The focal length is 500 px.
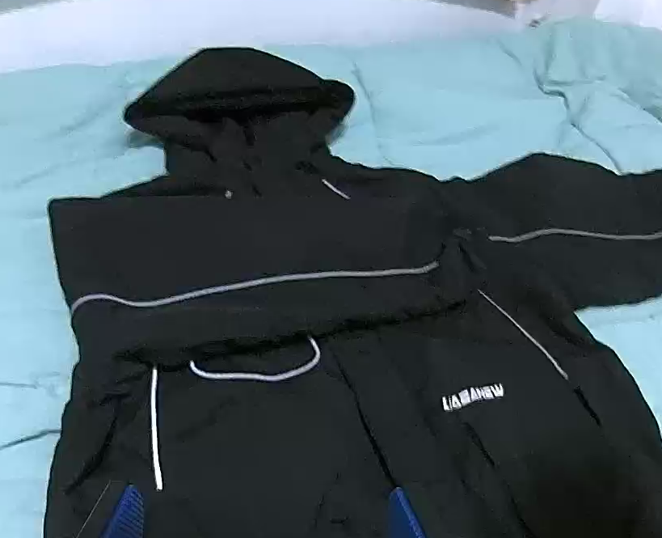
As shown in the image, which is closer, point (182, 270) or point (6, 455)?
point (6, 455)

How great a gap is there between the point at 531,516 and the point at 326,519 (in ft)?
0.528

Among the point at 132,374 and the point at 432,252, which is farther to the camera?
the point at 432,252

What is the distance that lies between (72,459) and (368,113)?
0.641 metres

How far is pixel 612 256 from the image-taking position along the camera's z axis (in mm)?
572

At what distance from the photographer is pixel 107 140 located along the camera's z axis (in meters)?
0.624

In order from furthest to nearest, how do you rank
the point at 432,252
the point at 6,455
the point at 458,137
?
the point at 458,137, the point at 432,252, the point at 6,455

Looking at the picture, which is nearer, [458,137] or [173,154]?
[173,154]

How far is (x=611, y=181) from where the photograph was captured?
0.641 m

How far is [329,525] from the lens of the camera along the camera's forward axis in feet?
0.977

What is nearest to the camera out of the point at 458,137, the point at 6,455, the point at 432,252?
the point at 6,455

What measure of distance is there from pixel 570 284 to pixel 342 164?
0.320 meters

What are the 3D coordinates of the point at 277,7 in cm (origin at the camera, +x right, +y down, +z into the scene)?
(-8.6, -50.2, 85.0)

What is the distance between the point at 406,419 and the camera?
14.91 inches

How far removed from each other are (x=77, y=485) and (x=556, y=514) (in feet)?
1.168

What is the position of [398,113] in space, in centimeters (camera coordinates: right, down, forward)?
(10.9, -24.7, 75.6)

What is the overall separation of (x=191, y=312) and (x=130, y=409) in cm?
10.2

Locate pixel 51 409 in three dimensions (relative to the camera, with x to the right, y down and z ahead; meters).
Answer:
(-0.225, 0.108, 0.343)

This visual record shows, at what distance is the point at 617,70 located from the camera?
834mm

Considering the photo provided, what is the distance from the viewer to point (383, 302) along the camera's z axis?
46.5 centimetres

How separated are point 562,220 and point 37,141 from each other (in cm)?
70.4

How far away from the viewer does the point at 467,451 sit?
1.192 ft

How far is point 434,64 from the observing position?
0.841 m
